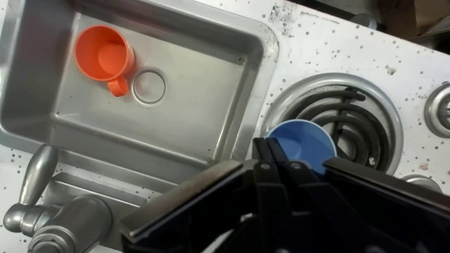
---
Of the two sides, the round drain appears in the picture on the left.
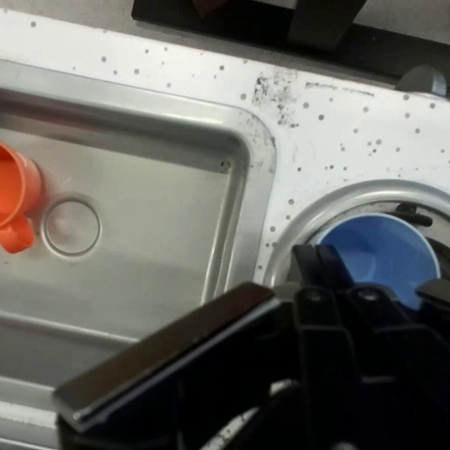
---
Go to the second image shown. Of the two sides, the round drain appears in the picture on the left.
